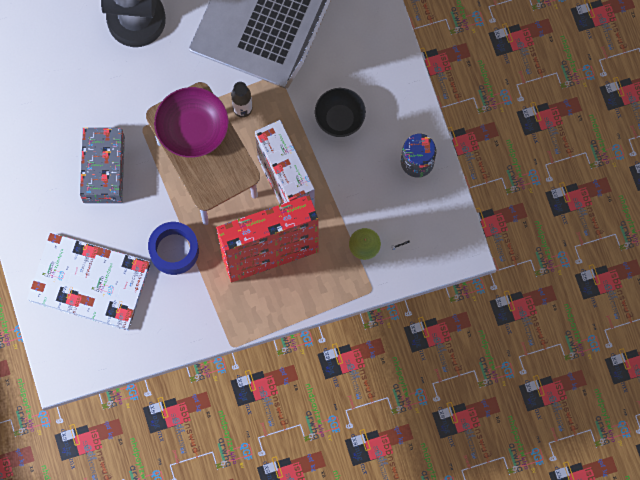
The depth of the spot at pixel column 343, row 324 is 5.17 m.
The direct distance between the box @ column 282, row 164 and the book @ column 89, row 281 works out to 0.51 m.
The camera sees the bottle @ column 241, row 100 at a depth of 4.26 m.
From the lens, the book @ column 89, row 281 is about 4.25 m away.
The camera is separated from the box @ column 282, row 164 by 4.12 m.
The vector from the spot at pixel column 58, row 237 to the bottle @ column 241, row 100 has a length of 0.50 m.
